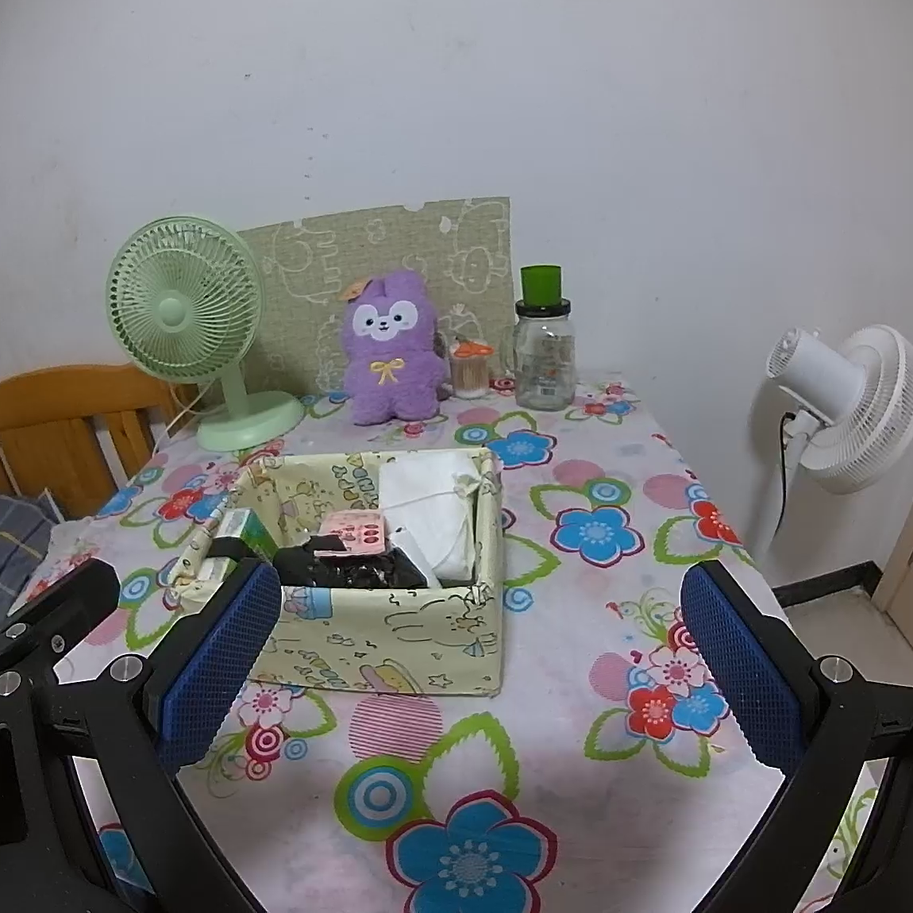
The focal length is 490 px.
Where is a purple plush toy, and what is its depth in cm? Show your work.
Location: (393, 377)
Opposite edges: (349, 357), (434, 340)
Apparent size = sqrt((434 - 349)^2 + (357 - 340)^2) = 87 px
True size ≈ 12.1 cm
Distance from the camera = focal length * true size / apparent size = 490 * 12.1 / 87 = 68.1 cm
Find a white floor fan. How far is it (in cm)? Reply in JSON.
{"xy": [860, 394], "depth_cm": 59.5}
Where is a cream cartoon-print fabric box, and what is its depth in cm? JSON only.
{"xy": [397, 642], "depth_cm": 25.1}
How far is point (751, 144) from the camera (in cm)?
62.7
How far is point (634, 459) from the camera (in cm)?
52.8
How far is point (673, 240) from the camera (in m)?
0.70
